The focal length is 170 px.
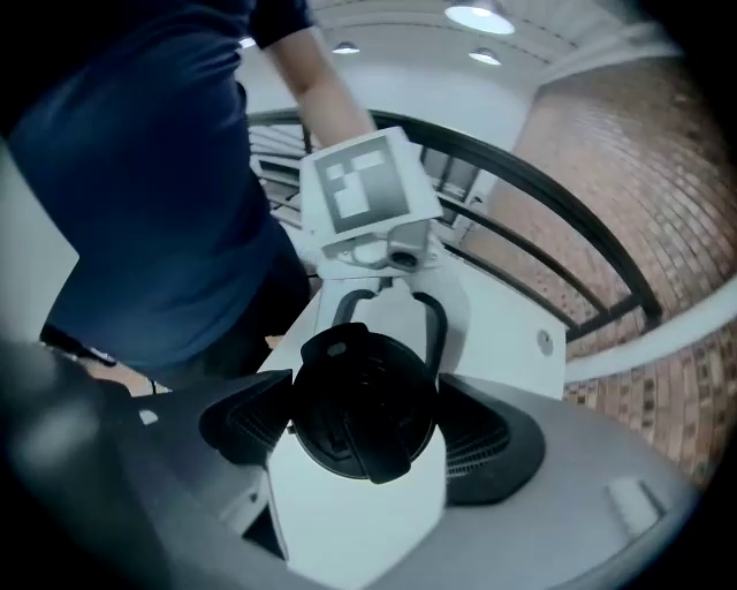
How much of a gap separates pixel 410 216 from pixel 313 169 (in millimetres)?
72

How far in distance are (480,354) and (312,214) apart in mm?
350

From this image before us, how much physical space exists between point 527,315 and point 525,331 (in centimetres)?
4.6

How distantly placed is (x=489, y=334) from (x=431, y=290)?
0.919 ft

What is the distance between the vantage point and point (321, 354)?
0.100m

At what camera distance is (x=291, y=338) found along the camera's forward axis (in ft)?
0.905

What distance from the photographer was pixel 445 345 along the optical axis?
0.124 m

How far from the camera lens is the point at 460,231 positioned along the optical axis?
350.2 centimetres

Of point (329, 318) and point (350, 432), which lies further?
point (329, 318)

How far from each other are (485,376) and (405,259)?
30.2 centimetres

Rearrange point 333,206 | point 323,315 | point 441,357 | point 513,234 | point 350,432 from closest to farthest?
1. point 350,432
2. point 333,206
3. point 441,357
4. point 323,315
5. point 513,234

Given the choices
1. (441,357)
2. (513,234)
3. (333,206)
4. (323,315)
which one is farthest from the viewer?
(513,234)

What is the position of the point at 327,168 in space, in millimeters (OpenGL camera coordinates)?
(-26, 80, -99)

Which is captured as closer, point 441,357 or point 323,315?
point 441,357

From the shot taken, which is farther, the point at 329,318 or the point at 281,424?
the point at 329,318

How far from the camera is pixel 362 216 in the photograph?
0.329 feet

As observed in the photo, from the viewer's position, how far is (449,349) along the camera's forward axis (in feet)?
0.406

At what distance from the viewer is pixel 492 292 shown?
0.349m

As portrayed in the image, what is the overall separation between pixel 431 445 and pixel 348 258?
302 millimetres

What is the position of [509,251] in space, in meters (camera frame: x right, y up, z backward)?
(1.781, 0.479, -1.785)

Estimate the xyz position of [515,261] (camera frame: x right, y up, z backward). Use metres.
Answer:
(1.700, 0.334, -1.621)

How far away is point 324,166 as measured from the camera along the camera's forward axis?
9.9 cm

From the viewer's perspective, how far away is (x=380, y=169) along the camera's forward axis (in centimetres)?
9.2
